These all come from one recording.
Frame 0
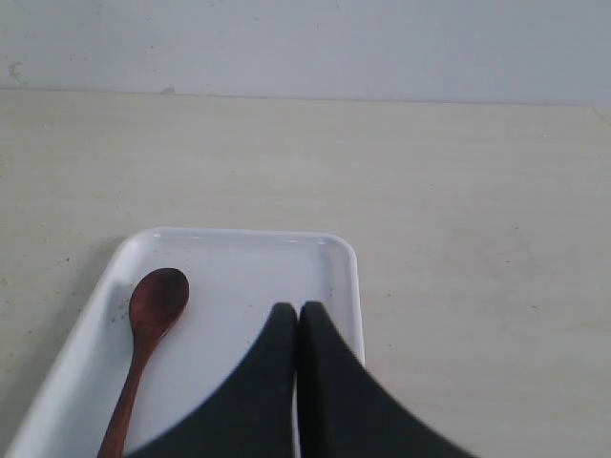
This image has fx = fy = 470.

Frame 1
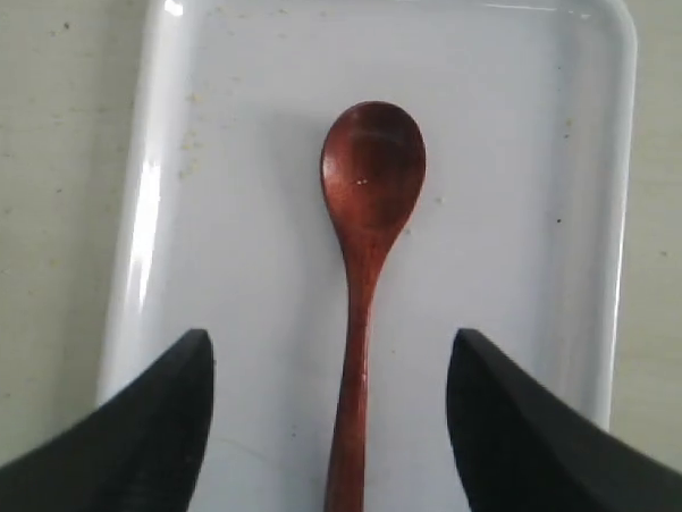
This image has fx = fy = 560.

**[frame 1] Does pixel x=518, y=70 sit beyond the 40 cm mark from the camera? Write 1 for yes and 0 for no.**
0

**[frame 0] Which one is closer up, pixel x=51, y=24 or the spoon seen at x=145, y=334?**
spoon seen at x=145, y=334

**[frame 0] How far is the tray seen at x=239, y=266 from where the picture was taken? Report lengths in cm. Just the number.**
38.4

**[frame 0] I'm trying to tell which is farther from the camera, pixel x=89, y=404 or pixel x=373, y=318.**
pixel x=373, y=318

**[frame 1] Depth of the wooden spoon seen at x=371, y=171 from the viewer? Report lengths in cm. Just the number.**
22.0

